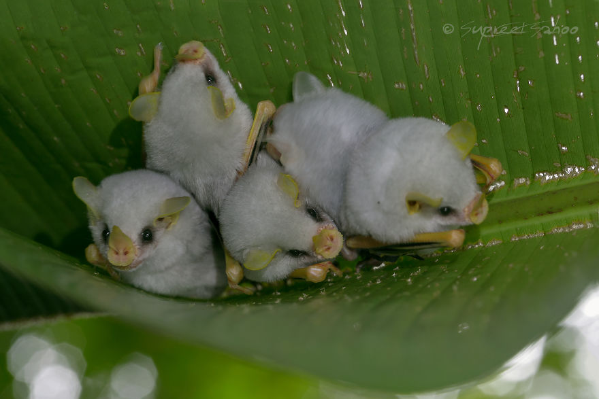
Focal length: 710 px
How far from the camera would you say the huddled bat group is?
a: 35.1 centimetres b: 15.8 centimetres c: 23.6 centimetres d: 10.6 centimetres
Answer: b
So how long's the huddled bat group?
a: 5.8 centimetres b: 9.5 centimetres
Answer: b
